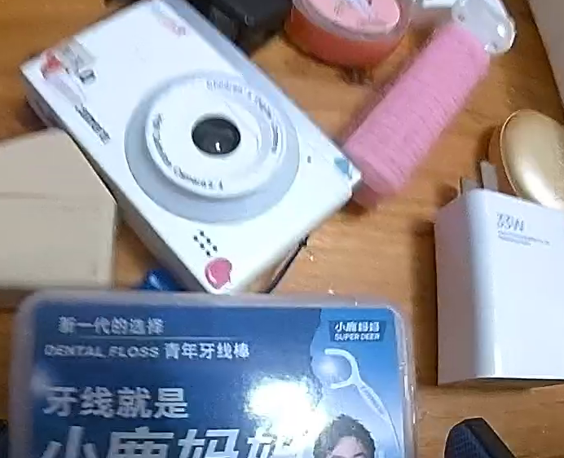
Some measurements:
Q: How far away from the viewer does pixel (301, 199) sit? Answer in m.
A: 0.129 metres
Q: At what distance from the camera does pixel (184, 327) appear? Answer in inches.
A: 3.8 inches
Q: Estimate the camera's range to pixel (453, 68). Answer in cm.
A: 16.0 centimetres
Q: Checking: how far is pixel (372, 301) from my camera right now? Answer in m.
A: 0.111 metres
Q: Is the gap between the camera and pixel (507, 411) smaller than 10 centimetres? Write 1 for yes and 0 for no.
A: 0
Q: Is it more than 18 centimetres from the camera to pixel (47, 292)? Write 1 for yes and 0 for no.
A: 0
